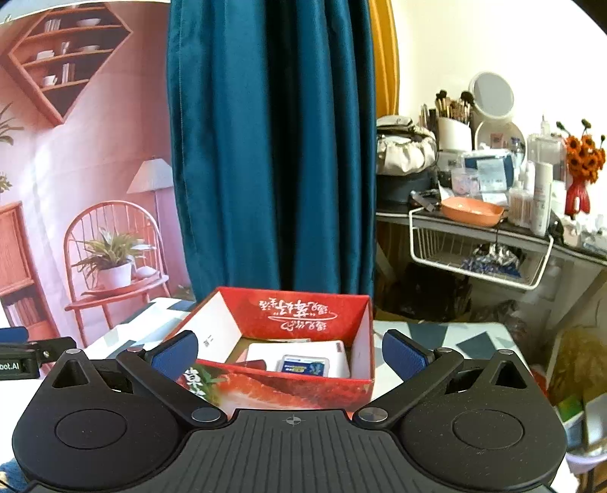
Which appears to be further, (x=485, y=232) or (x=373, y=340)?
(x=485, y=232)

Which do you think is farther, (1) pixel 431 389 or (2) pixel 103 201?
(2) pixel 103 201

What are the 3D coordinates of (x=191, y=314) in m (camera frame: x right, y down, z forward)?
(-0.174, 0.086, 0.471)

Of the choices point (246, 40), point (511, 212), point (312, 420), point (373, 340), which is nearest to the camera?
point (312, 420)

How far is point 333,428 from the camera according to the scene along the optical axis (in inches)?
2.08

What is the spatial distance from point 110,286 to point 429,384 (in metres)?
1.139

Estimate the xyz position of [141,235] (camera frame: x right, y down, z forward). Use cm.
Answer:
(-57.5, -11.5, 98.4)

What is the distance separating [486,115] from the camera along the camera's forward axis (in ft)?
2.300

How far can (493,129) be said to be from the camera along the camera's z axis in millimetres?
728

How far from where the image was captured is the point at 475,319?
87.1 centimetres

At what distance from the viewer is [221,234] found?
66.2 cm

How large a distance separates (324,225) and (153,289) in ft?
2.625

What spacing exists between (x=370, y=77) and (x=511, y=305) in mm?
1014

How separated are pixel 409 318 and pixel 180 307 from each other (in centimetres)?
72.2

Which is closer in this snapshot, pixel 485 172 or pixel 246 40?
pixel 246 40

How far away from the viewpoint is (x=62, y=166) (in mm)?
703

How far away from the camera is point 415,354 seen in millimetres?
93

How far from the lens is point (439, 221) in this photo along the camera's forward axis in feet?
1.924

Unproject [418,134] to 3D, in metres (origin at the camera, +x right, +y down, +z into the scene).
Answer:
(0.355, -0.364, 0.673)

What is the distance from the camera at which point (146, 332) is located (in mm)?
631

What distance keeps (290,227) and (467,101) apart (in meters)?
0.775

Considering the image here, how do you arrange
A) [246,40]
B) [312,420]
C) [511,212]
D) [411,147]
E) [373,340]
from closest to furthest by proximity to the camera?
[312,420]
[373,340]
[246,40]
[511,212]
[411,147]

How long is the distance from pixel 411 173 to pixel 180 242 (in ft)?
2.943
